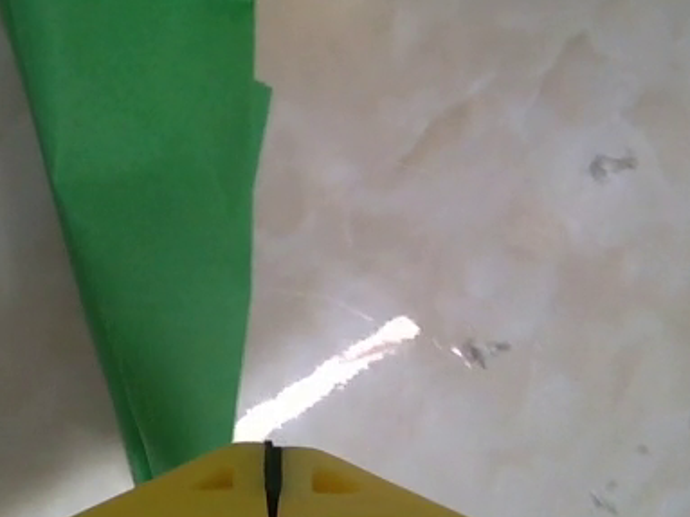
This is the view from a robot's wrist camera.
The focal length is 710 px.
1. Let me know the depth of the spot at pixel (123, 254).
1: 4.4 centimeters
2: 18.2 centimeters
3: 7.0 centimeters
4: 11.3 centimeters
4
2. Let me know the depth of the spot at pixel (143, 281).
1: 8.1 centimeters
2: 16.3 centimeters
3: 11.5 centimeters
3
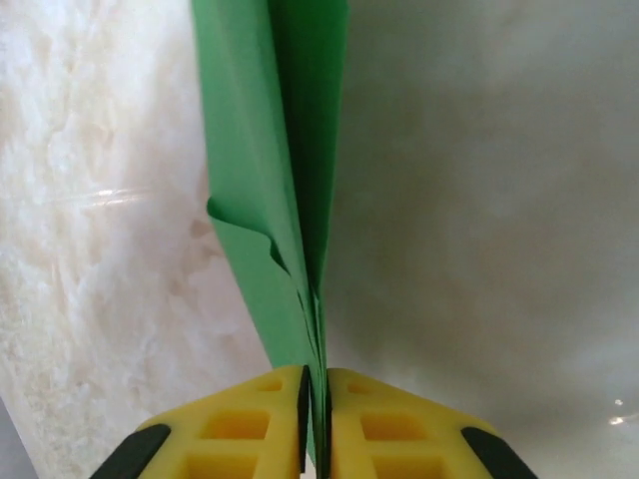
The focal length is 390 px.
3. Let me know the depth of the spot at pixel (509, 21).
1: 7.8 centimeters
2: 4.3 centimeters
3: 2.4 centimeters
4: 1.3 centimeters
1
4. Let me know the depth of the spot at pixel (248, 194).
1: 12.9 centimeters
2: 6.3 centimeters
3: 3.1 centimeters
1
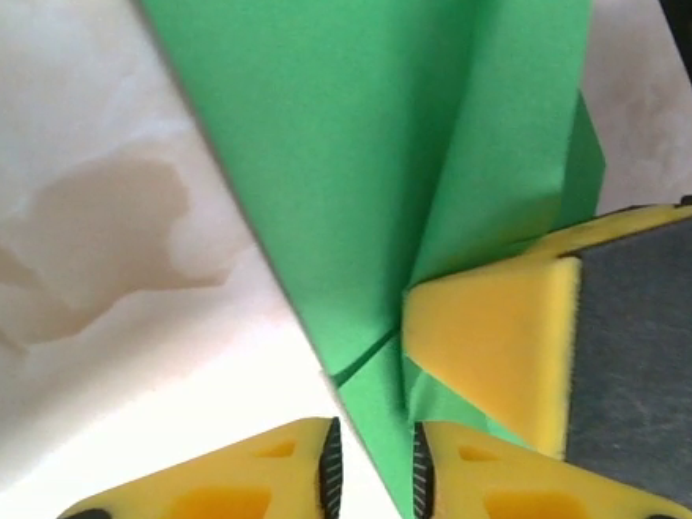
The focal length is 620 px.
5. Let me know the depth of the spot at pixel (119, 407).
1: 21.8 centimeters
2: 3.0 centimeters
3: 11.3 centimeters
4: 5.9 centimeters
3
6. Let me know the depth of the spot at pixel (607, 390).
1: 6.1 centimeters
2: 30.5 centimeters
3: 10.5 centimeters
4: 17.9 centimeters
3
